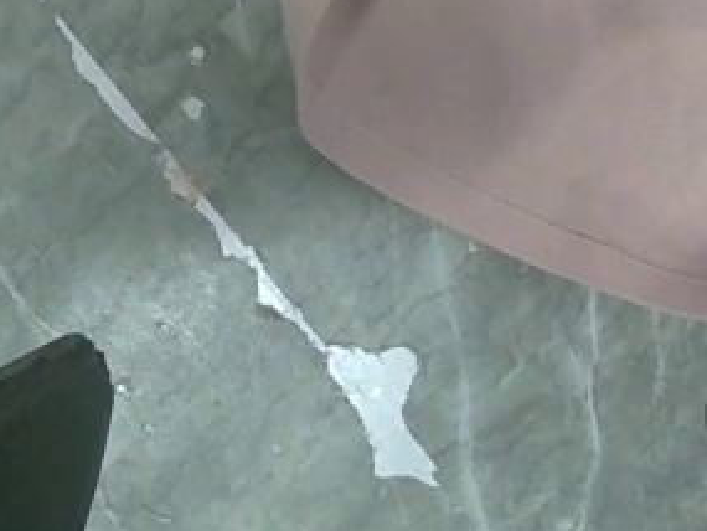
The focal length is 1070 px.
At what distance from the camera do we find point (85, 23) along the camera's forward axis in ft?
0.565

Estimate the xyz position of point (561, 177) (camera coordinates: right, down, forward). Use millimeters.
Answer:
(40, -17, 201)

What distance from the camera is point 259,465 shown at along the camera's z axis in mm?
208

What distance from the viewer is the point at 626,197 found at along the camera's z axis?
8.08 inches

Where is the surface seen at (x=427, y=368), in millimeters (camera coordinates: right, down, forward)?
(15, 20, 211)

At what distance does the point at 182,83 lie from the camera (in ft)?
0.588

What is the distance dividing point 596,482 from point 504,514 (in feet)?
0.072

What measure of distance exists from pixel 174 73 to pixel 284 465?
0.257 feet

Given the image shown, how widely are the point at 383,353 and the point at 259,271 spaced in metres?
0.030

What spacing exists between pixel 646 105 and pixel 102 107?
0.328 feet

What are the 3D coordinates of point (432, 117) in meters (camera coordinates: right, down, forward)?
(0.015, -0.027, 0.192)

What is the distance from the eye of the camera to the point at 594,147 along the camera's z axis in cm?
20.1

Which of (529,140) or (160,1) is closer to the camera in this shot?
(160,1)

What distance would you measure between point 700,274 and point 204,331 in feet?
0.322

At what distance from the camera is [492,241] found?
20.2 centimetres

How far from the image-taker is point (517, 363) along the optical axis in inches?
8.49

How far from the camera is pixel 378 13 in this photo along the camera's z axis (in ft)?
0.602

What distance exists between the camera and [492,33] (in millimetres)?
190

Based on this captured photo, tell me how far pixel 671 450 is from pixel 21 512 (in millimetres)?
156

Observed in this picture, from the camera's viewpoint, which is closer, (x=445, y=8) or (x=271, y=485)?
(x=445, y=8)

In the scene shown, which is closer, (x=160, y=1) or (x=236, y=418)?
(x=160, y=1)
